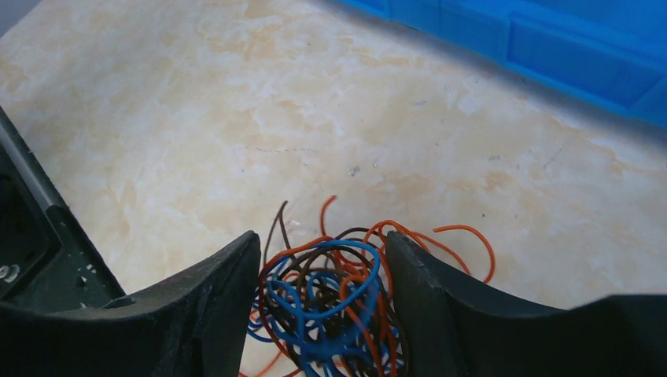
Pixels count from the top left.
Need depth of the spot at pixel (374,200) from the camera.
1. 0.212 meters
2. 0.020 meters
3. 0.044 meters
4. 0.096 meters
1
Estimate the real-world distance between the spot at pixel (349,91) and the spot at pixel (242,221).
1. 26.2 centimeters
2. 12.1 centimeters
2
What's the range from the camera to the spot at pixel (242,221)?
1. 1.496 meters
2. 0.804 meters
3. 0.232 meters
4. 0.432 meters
3
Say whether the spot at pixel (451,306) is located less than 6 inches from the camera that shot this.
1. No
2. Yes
2
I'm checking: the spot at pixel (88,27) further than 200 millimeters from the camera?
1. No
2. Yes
2
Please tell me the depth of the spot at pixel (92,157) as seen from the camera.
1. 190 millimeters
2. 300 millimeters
2
